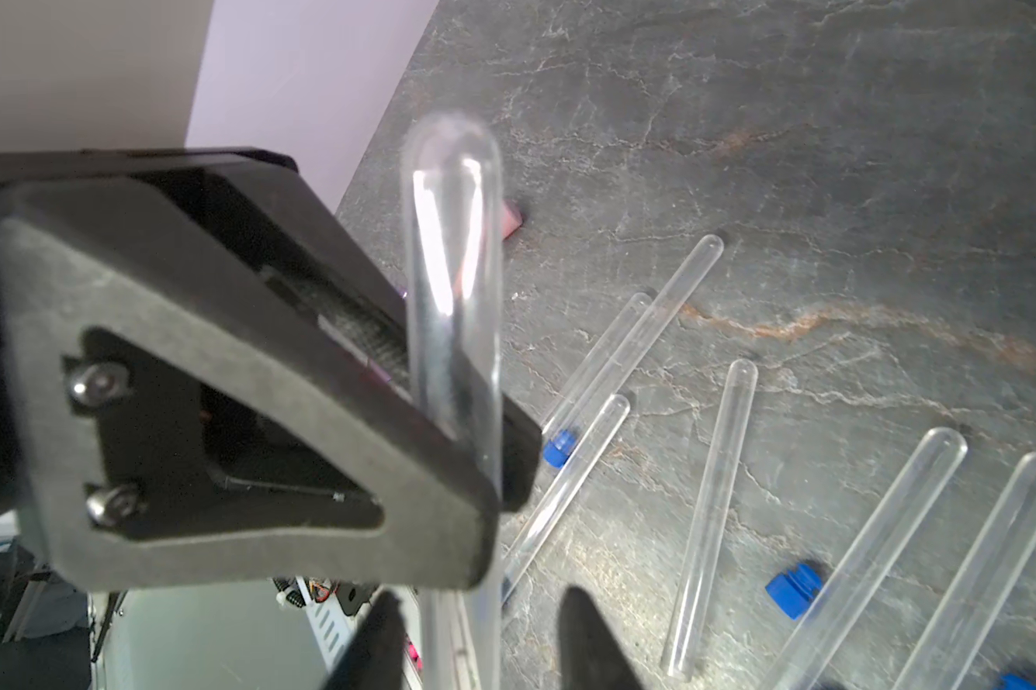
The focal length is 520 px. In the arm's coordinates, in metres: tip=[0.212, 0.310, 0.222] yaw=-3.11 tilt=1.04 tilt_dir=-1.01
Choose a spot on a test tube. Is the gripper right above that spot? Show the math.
Test tube: at (827, 620)
Going straight down, the gripper lands at: (771, 583)
Error right in the picture ≈ 0.018 m
Error up in the picture ≈ -0.014 m
Picture right, in the arm's axes = (cos(yaw), sin(yaw)) = (cos(-3.11), sin(-3.11)) = (-1.000, -0.032)
Picture up, in the arm's axes = (-sin(yaw), cos(yaw)) = (0.032, -1.000)
Move = error right * picture right + error up * picture up = 0.018 * (-1.000, -0.032) + (-0.014) * (0.032, -1.000) = (-0.018, 0.013) m
New position = tip + move = (0.212, 0.310) + (-0.018, 0.013) = (0.194, 0.323) m
Distance to move = sqrt((-0.018)^2 + 0.013^2) = 0.022 m
Lined up (within 0.02 m)? 0.022 >= 0.02, so no
